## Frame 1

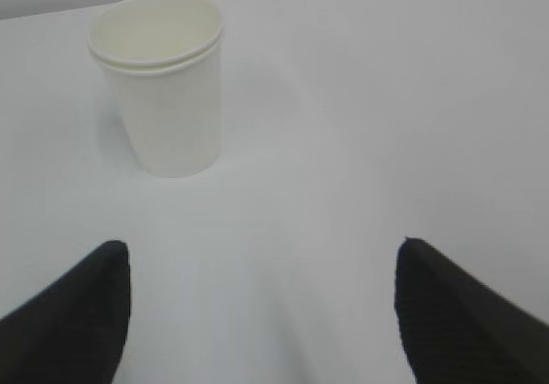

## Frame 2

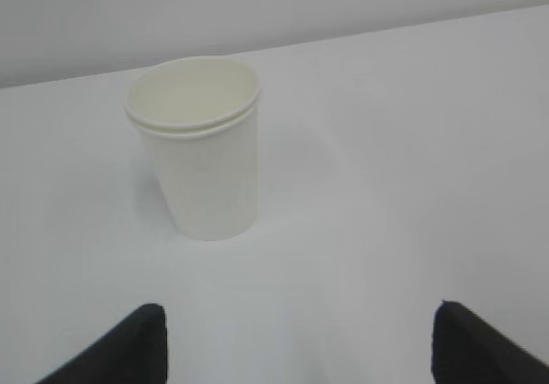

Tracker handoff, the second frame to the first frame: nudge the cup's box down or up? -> up
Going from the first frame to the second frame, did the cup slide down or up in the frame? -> down
